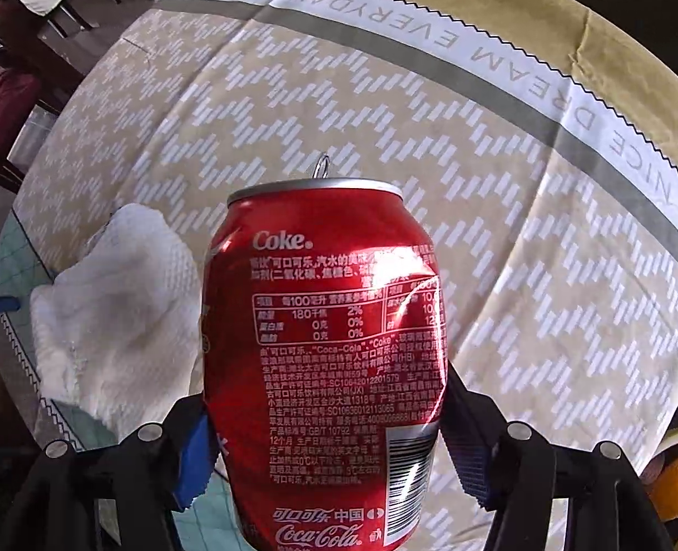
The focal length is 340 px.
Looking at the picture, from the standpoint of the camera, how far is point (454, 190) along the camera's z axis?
176 millimetres

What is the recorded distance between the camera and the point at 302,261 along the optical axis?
0.268 feet

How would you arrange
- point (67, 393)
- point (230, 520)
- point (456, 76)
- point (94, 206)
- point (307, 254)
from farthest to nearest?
point (94, 206)
point (456, 76)
point (230, 520)
point (67, 393)
point (307, 254)

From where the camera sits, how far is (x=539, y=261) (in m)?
0.163

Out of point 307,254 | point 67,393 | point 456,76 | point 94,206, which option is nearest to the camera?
point 307,254

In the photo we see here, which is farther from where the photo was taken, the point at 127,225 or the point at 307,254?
the point at 127,225

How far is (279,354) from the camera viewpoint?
3.22 inches

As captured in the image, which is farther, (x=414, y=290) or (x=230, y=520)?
(x=230, y=520)

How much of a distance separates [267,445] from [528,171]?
0.189 m

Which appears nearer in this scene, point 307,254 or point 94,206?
point 307,254

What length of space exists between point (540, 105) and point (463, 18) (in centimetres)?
9.3

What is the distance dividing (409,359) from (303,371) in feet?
0.089

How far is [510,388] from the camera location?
6.11 inches

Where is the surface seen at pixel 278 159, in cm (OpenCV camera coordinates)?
(-3.6, -6.9, 19.4)

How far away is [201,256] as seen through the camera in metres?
0.192

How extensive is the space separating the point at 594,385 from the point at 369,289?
0.530 ft

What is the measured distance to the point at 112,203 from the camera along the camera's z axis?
0.693 ft

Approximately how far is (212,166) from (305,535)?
0.203 m

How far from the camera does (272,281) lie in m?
0.082

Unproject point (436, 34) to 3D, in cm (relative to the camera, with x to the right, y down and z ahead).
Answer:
(7.1, -17.2, 19.4)

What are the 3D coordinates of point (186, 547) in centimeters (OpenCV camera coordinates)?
(-10.4, 18.8, 16.3)

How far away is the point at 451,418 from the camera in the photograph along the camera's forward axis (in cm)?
9.1

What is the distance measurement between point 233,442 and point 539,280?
163mm
